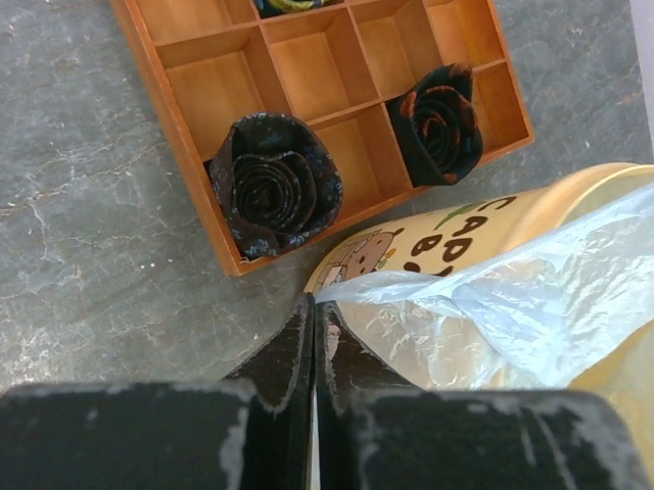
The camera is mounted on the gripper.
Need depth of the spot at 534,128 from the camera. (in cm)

53.5 cm

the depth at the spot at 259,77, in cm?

37.1 cm

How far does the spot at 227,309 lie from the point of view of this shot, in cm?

36.4 cm

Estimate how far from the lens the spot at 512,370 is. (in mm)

169 mm

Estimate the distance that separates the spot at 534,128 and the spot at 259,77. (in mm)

350 mm

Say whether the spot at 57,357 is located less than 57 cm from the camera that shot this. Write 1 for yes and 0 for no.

1

